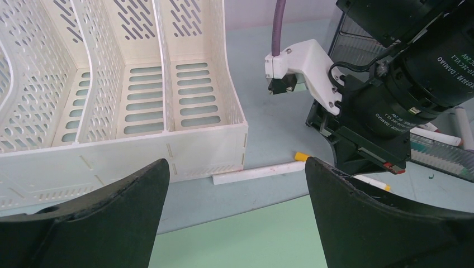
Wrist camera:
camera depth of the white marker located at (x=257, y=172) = 31 centimetres
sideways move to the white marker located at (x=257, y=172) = Right 3 centimetres
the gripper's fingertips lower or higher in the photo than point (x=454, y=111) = Lower
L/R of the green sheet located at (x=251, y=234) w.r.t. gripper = Right
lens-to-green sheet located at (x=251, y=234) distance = 26 centimetres
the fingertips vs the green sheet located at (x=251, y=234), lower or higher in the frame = Higher
